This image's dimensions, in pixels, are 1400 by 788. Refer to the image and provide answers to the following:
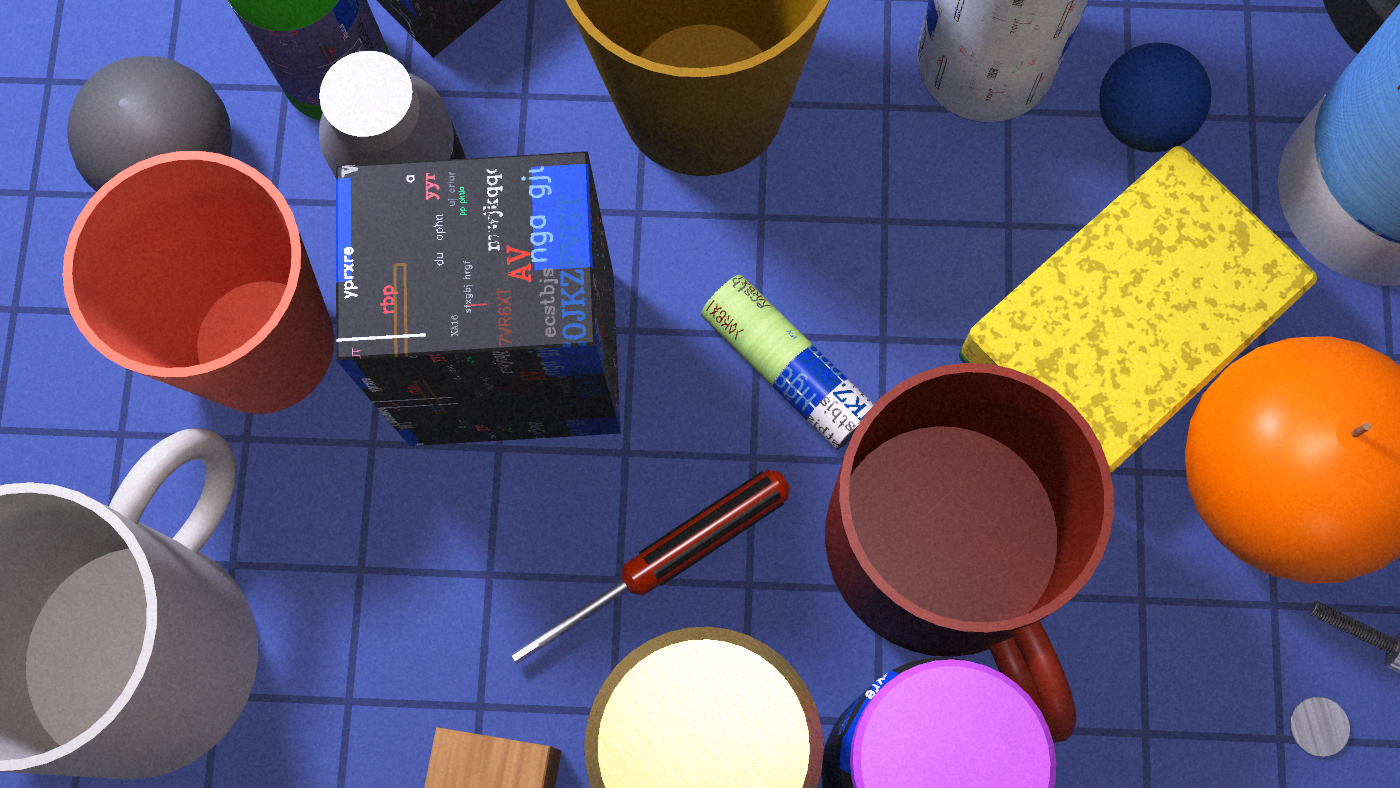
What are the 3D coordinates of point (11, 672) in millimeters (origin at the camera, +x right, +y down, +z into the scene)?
(-236, 95, 563)

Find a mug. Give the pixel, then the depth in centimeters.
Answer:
(102, 620), 57.9 centimeters

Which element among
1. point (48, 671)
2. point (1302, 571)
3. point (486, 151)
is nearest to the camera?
point (1302, 571)

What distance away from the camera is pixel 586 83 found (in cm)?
63.2

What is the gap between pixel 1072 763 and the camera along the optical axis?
565mm

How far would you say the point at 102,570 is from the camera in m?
0.58

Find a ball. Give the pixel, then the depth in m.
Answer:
(143,116), 0.571 m

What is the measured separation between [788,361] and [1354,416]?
18.7 cm

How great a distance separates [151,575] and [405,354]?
98 mm

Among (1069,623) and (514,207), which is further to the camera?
(1069,623)

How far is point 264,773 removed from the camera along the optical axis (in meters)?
0.57

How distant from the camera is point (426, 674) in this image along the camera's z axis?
577mm

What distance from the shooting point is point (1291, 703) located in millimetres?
569

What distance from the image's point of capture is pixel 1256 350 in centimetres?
55.2

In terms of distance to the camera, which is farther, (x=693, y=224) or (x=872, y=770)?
(x=693, y=224)

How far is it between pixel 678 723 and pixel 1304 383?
23.1cm

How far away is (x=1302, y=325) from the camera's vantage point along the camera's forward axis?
60.3 cm

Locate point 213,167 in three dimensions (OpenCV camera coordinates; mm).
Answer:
(-156, -73, 529)

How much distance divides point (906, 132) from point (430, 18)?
0.18 metres
